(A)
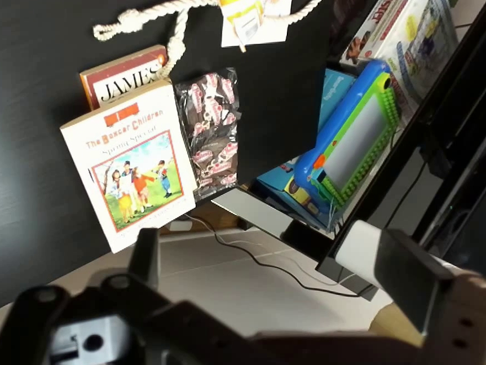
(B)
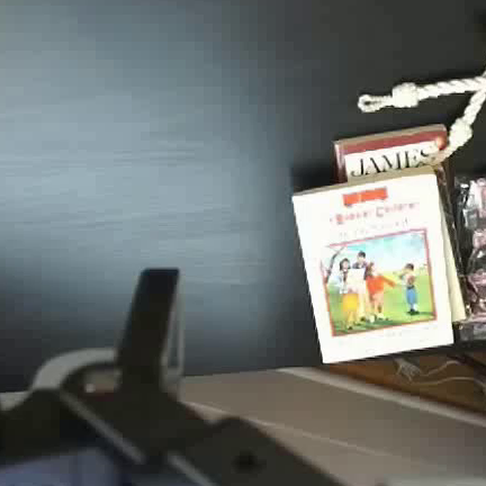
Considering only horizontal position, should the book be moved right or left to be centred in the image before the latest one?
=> right
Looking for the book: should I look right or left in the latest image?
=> right
